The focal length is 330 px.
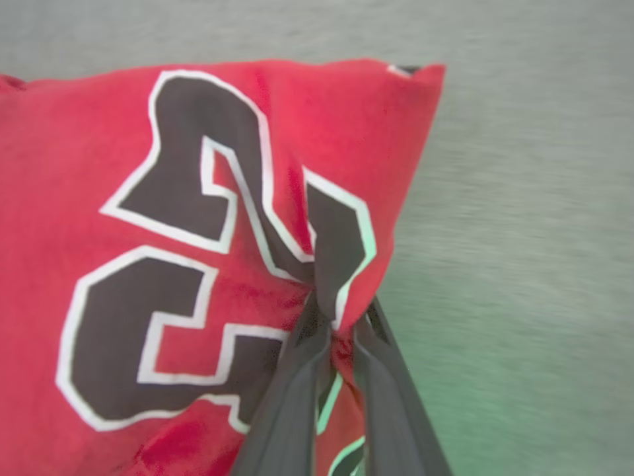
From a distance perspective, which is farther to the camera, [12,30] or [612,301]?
[12,30]

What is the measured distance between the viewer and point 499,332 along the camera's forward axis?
4.95 inches

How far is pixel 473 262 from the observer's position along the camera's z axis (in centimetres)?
13.0

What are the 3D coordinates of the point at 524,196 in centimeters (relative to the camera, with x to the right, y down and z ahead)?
(8.8, -1.8, 13.3)

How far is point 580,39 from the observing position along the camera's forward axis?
150mm

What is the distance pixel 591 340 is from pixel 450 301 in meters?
0.057

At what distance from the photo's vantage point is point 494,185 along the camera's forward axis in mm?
135

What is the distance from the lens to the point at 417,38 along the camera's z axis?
0.152 metres

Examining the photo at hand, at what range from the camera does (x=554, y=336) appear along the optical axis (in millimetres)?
123

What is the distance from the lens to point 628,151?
0.134 meters

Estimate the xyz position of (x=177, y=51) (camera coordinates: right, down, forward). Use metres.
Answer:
(-0.068, -0.090, 0.158)

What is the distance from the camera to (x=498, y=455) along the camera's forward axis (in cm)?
11.8

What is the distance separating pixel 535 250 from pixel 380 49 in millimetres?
114

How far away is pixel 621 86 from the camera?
5.59 inches

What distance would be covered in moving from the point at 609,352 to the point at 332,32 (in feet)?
0.604

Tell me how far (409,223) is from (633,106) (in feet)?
0.406

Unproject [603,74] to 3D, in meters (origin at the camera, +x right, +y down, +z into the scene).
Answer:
(0.138, -0.079, 0.144)

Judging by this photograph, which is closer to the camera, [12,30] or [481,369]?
[481,369]

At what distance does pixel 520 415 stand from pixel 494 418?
0.010 meters

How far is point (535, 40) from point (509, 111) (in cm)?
4.5
